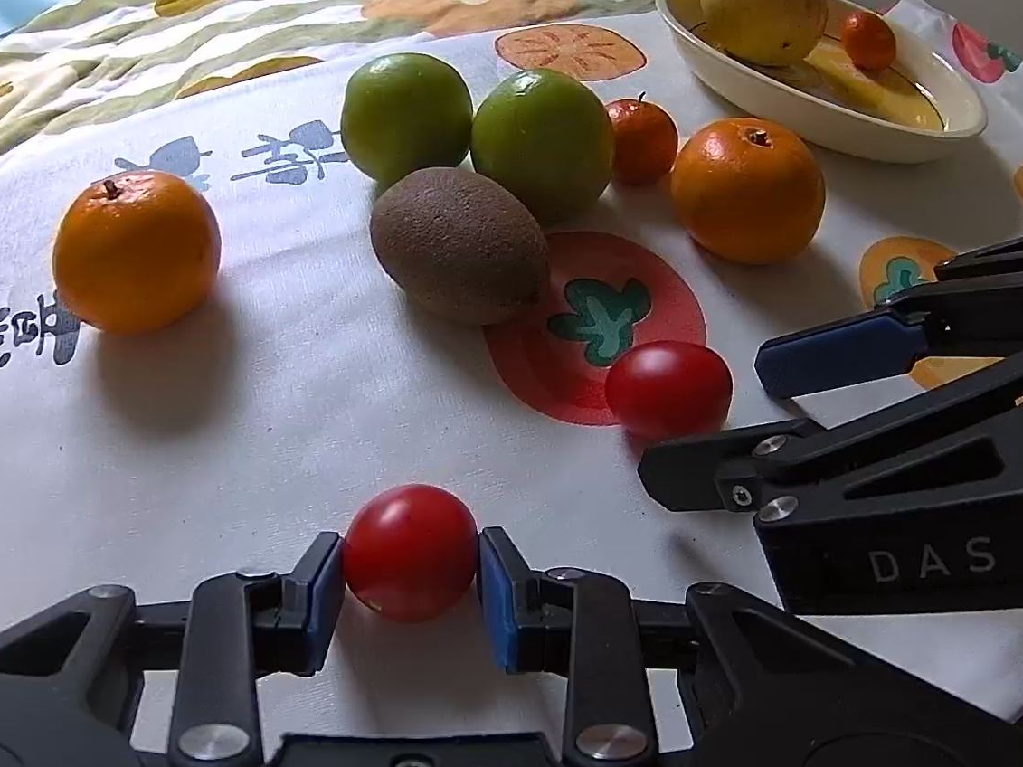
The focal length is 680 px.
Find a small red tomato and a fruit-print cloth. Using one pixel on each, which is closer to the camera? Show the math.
Small red tomato: pixel (412, 553), depth ≈ 13.8 cm
Fruit-print cloth: pixel (262, 454), depth ≈ 19.3 cm
Depths: 13.8 < 19.3
Answer: small red tomato
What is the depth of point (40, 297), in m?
0.25
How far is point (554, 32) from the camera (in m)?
0.35
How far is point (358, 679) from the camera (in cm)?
15.2
